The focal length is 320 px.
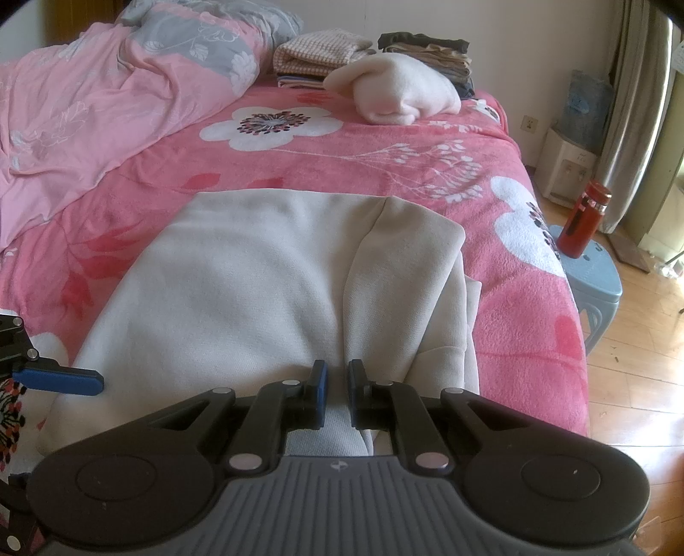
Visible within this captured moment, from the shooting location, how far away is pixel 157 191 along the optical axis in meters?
0.349

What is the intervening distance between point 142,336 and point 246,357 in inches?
2.44

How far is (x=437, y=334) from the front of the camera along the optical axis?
0.153 meters

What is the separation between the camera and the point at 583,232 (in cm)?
58.4

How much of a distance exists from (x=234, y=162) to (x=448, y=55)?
0.656m

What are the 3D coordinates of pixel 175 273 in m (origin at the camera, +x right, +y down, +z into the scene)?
(-0.096, -0.014, 0.170)

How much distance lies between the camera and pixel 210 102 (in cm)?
53.8

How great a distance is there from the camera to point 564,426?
16.3cm

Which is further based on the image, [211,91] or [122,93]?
[211,91]

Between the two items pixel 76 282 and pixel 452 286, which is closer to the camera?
pixel 452 286

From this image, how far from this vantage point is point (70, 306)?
0.740 ft

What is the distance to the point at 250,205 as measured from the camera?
0.205 metres

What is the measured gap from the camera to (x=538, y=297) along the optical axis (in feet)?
0.766

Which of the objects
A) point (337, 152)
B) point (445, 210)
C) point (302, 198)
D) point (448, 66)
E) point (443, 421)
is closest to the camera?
point (443, 421)

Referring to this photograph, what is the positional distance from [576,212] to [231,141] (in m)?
0.733

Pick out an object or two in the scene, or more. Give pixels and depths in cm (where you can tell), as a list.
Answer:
- folded-in sleeve (402,282): 16.7 cm
- sweatshirt (240,291): 16.3 cm
- rolled cream garment (398,94): 43.2 cm
- bed (313,167): 37.9 cm
- blue stool (599,278): 60.8 cm
- rumpled pink quilt (77,111)

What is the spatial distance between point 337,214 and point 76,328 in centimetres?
24.2

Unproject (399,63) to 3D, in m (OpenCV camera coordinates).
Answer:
(0.098, -0.381, 0.416)
